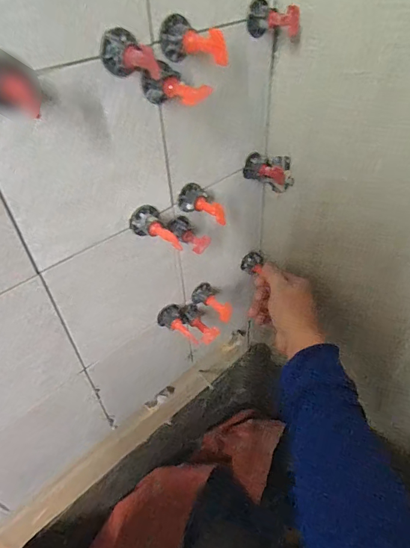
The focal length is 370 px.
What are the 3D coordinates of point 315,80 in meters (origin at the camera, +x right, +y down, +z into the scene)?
(0.115, -0.201, 0.385)

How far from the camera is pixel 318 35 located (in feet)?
1.191

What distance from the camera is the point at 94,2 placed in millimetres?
254

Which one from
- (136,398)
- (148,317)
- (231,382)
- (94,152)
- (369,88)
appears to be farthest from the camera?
(231,382)

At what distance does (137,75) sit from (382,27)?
21.4 centimetres

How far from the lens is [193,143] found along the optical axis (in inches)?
14.87

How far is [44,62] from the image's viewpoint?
0.252m

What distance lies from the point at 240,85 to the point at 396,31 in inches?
5.71

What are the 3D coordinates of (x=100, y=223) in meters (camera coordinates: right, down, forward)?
(-0.098, -0.047, 0.345)

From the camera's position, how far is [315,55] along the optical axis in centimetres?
37.3

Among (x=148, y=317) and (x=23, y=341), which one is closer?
(x=23, y=341)

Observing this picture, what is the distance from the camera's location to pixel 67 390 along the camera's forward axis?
424 mm

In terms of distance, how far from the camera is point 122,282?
40.3cm

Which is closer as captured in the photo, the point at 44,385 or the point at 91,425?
the point at 44,385

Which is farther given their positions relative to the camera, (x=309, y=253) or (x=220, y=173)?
(x=309, y=253)

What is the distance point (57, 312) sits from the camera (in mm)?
366

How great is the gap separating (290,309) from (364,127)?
0.708 feet

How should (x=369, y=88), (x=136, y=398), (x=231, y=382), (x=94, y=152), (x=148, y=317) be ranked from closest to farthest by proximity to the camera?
1. (x=94, y=152)
2. (x=369, y=88)
3. (x=148, y=317)
4. (x=136, y=398)
5. (x=231, y=382)

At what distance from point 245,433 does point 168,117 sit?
2.107 feet

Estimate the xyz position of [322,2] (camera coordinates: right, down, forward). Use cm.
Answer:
(11.0, -25.3, 34.6)

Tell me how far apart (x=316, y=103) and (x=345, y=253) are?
0.581 feet

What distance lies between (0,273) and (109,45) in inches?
7.69

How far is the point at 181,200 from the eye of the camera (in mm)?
404
